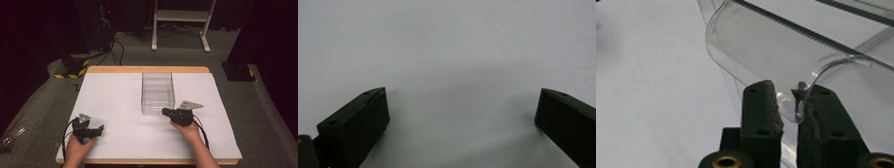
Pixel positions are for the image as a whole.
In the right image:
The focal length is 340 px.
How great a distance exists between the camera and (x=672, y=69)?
0.316m

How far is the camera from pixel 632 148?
0.243 m

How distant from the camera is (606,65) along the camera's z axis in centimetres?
35.0

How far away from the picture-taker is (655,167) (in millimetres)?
224

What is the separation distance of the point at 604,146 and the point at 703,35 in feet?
0.509

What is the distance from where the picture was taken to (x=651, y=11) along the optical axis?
43.6 cm

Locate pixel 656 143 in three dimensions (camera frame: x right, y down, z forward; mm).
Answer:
(-62, 42, 242)

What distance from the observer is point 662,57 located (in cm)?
33.7

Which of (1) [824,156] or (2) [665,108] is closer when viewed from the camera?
(1) [824,156]

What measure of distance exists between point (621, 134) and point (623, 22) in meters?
0.209

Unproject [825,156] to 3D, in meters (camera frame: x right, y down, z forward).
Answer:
(0.018, 0.016, 0.076)

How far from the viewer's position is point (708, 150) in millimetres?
227

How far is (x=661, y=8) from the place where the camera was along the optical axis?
43.6 centimetres

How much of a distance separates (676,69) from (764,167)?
247 mm

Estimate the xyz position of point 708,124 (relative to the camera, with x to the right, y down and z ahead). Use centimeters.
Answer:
(-2.6, 3.0, 24.7)

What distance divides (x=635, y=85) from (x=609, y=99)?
2.5cm

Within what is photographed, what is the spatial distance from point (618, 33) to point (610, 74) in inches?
3.46

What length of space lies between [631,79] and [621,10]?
180 millimetres

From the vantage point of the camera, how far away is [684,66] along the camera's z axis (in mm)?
315
